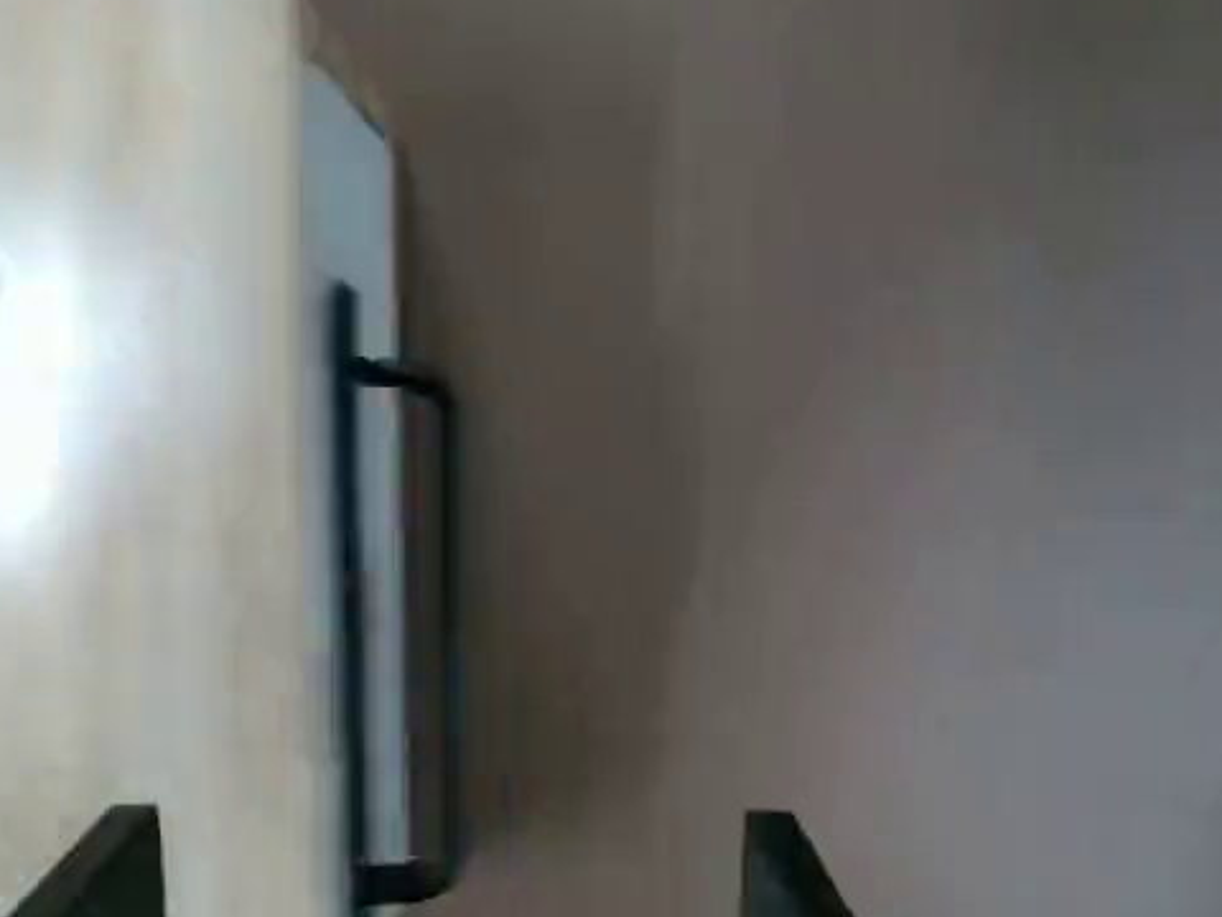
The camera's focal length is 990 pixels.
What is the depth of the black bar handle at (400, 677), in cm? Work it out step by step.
Real size ~ 17.0 cm
Endpoints: (395, 362), (404, 901)
Apparent size = sqrt((404 - 395)**2 + (901 - 362)**2) = 539 px
Depth = focal length * real size / apparent size = 990 * 17.0 / 539 = 31.2 cm
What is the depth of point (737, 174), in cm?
40.1
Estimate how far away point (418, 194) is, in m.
0.403
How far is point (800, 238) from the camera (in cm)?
40.5
